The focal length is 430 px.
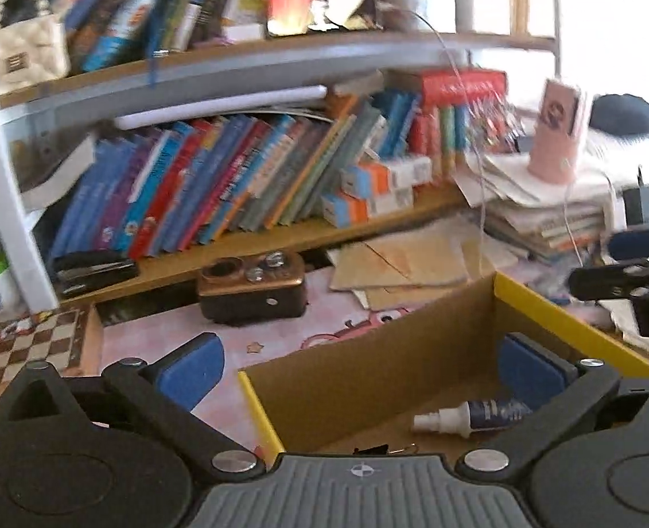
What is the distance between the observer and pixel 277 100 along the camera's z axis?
588mm

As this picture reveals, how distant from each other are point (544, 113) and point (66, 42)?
71.0 cm

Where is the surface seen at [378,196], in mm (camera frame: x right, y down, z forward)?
(85, -106, 668)

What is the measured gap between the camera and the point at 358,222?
672mm

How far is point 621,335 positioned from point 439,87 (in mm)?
531

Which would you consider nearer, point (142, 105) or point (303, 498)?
point (303, 498)

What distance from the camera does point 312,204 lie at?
692 mm

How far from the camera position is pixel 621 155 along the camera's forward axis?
0.921 m

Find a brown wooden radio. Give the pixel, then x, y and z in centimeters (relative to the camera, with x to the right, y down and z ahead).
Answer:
[255, 292], at (-8.2, 3.4, 50.7)

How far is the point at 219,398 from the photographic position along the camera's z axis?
421 millimetres

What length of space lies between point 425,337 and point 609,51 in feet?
4.521

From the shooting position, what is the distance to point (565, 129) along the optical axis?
555mm

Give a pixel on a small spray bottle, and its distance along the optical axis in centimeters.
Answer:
[467,417], 32.7 centimeters

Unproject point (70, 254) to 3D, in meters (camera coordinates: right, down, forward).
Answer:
(-0.376, -0.008, 0.555)

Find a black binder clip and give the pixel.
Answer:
(373,450)

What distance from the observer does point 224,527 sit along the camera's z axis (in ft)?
0.161

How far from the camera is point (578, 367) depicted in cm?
9.2

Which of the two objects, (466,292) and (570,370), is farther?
(466,292)

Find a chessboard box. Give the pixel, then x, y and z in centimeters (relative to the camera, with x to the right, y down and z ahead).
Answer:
[3,358], at (-39.9, 12.2, 41.1)

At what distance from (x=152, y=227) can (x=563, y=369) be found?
60.9 centimetres

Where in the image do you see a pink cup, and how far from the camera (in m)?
(556,139), 0.575 m

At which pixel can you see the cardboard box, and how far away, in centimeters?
(376,369), 33.7 centimeters
